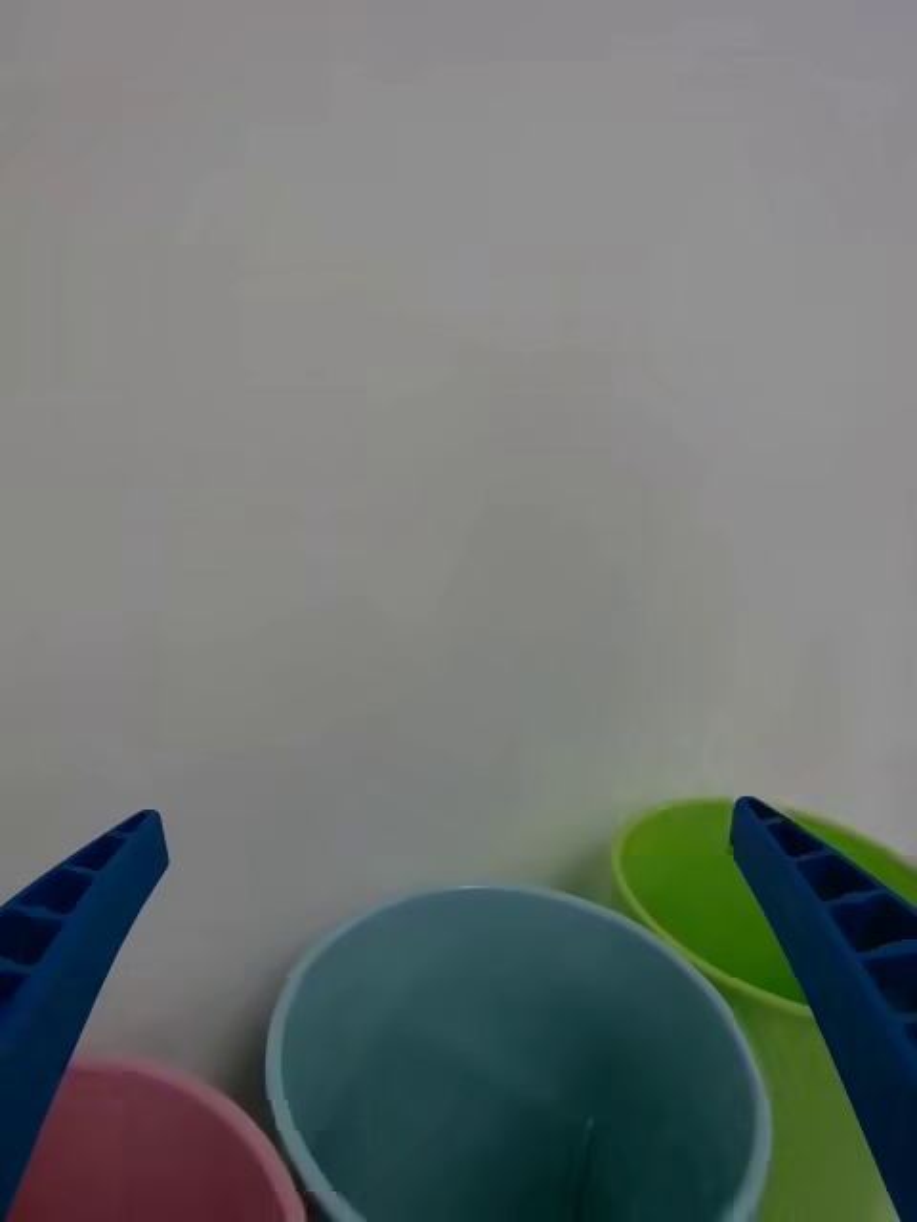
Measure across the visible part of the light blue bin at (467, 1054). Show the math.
Physical size ≈ 16.4 cm
Edges: (268, 1054), (749, 1054)
Apparent size = 749 - 268 = 481 px
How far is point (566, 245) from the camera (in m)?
0.30
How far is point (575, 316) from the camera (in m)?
0.31
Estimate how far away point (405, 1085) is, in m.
0.33
